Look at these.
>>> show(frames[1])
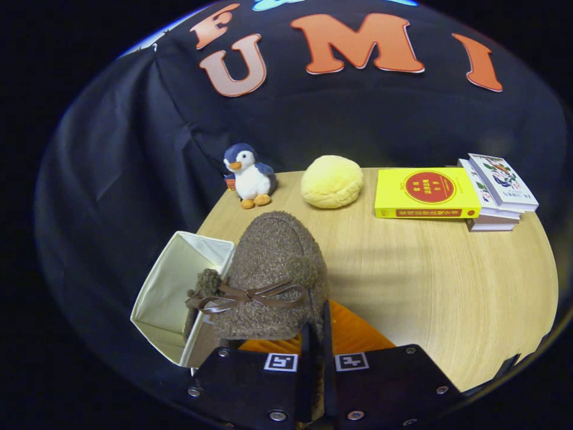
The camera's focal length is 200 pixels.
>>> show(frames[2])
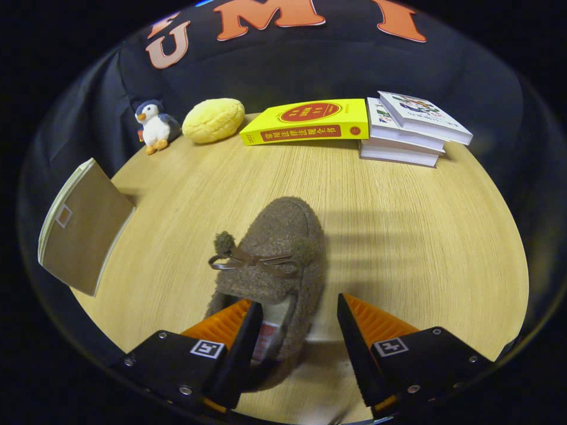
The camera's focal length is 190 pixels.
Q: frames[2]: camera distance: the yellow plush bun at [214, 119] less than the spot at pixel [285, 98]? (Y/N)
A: Y.
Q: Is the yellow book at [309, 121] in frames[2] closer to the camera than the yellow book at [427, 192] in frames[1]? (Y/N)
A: Y.
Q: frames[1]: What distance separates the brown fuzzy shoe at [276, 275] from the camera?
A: About 132 mm.
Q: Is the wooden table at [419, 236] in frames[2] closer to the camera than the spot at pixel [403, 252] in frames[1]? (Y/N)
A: Y.
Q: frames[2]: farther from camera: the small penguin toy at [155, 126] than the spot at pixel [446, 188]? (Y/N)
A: Y.
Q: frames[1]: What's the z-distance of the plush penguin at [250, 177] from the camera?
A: About 600 mm.
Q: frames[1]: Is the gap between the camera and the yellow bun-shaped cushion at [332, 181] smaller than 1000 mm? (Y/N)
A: Y.
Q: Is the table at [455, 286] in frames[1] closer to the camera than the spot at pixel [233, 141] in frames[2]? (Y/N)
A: Y.
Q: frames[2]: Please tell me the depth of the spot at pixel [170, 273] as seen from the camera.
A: About 237 mm.
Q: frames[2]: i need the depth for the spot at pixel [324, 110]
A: About 361 mm.
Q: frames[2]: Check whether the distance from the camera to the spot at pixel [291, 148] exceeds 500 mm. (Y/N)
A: N.
